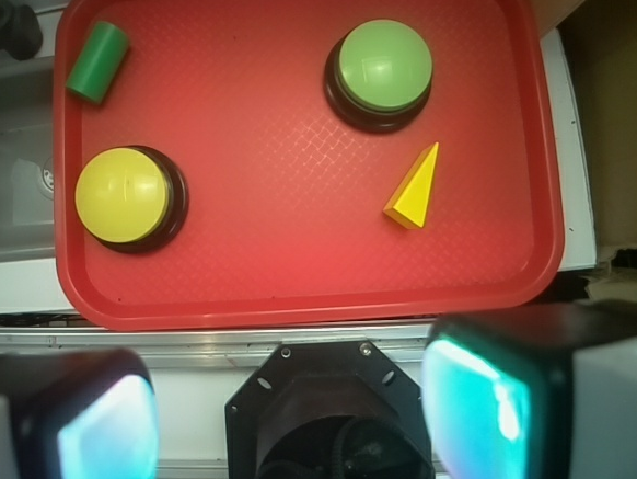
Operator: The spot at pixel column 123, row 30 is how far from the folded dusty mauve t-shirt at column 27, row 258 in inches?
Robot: no folded dusty mauve t-shirt in view
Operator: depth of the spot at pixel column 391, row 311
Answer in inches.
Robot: 11.3 in
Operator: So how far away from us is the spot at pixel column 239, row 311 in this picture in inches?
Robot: 11.0 in
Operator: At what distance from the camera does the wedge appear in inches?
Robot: 10.7 in
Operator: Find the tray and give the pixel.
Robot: column 291, row 270
